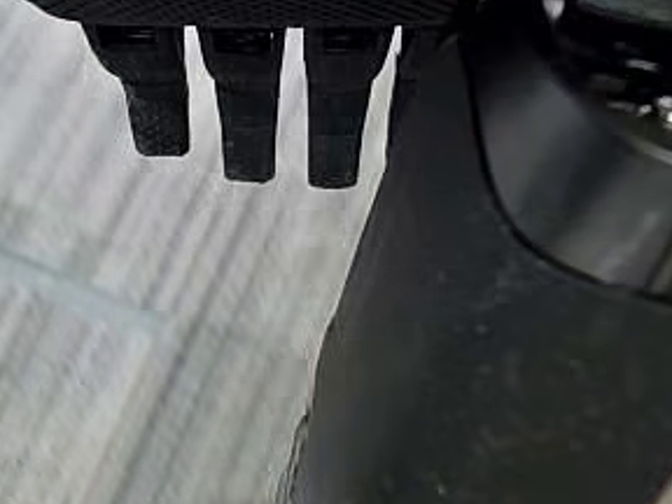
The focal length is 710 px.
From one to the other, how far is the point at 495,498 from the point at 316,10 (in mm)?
56

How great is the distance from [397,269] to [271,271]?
393mm

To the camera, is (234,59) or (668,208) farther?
(234,59)

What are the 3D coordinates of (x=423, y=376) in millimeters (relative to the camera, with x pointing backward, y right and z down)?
(-74, 9, 12)

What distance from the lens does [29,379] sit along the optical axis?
0.434 metres

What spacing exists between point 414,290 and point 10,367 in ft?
1.377

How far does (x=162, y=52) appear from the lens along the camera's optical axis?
121mm

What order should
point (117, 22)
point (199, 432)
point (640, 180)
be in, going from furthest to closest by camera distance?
point (199, 432) → point (117, 22) → point (640, 180)

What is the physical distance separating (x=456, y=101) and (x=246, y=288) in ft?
1.321

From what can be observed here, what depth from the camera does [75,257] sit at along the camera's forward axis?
17.64 inches

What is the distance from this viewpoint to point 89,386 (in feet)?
1.436

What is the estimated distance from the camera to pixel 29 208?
1.473 feet

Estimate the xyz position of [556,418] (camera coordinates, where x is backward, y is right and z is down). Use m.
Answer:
(-0.069, 0.020, 0.015)

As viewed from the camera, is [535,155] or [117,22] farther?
[117,22]

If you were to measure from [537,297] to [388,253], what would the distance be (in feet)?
0.063

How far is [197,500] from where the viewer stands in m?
0.436

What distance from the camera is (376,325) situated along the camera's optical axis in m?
0.080

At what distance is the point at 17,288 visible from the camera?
0.440 meters

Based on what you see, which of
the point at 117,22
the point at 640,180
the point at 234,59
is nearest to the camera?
the point at 640,180

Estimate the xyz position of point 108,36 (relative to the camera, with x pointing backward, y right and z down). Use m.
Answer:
(-0.110, -0.037, -0.035)

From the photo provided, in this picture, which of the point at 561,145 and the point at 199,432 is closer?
the point at 561,145

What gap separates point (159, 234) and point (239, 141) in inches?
12.06

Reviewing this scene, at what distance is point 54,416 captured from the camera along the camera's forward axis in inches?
17.03
